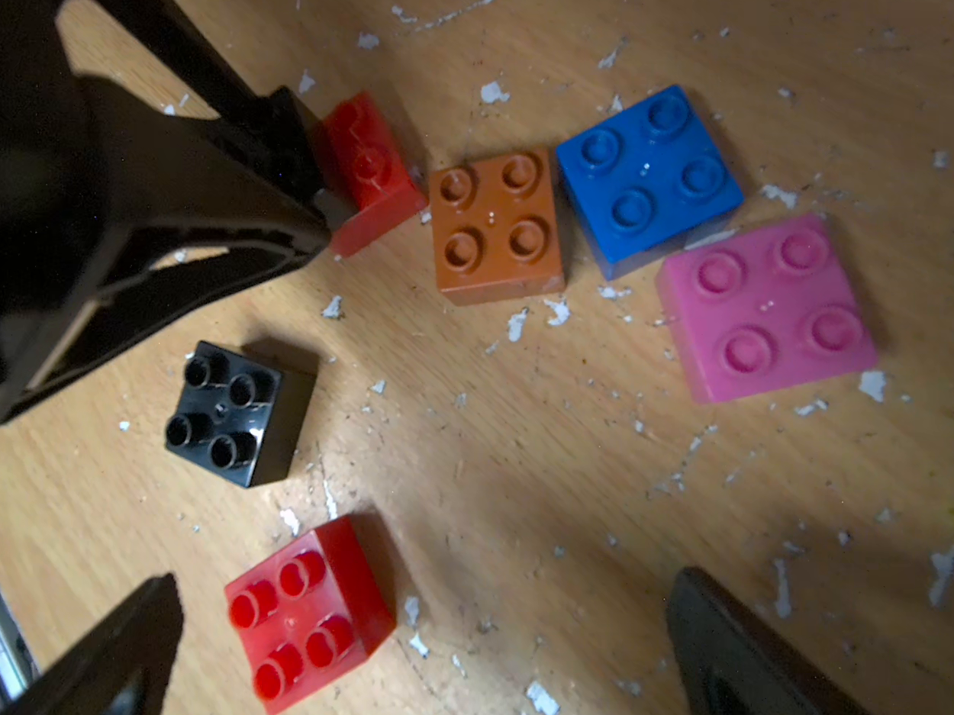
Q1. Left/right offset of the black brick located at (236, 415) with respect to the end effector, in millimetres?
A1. left 50 mm

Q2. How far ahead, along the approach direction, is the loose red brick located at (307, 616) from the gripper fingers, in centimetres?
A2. ~1.9 cm

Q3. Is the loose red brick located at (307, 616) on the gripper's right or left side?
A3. left

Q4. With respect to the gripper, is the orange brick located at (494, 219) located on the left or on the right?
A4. right

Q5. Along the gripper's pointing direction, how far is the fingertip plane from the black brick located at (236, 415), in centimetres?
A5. ~5.3 cm

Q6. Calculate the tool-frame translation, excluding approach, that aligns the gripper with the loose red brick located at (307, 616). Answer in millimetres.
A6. left 27 mm, down 33 mm

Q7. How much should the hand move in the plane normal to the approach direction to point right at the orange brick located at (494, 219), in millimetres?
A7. right 20 mm, up 49 mm

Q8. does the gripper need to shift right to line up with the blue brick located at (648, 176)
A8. yes

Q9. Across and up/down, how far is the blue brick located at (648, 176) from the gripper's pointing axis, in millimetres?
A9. right 54 mm, up 60 mm

